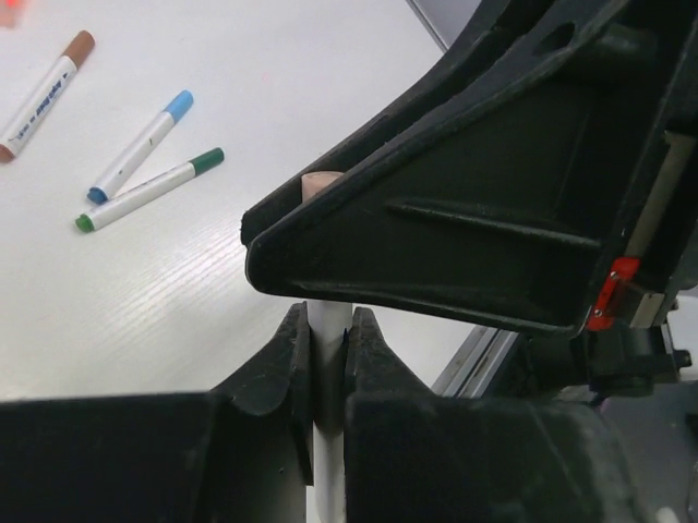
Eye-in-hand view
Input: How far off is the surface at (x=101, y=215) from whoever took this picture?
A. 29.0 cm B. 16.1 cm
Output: A. 29.0 cm
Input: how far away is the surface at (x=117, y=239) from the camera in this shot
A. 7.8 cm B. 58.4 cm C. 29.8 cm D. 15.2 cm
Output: C. 29.8 cm
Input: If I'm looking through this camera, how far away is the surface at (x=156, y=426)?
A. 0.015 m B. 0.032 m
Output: B. 0.032 m
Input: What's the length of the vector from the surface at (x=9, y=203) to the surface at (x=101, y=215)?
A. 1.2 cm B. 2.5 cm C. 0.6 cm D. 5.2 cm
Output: D. 5.2 cm
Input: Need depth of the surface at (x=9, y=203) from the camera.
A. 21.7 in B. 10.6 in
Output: B. 10.6 in
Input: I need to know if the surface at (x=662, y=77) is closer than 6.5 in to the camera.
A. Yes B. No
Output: A. Yes
